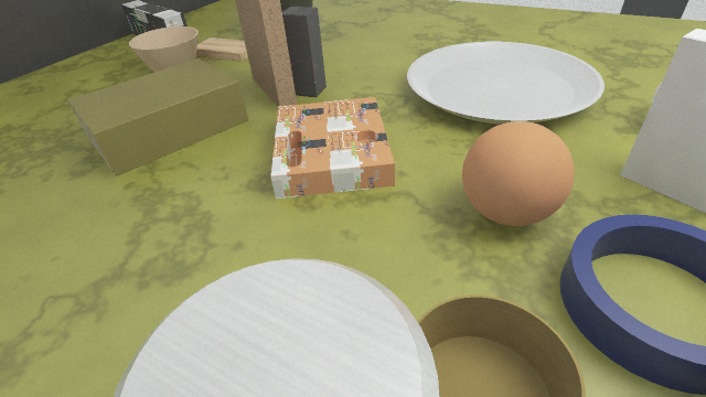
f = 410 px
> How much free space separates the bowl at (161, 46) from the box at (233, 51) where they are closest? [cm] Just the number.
1.5
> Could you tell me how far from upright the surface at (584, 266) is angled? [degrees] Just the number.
90
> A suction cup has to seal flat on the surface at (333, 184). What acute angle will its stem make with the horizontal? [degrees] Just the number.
0
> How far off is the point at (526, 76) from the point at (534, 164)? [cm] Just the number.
24.9
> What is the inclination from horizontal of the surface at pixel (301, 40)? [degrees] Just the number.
90
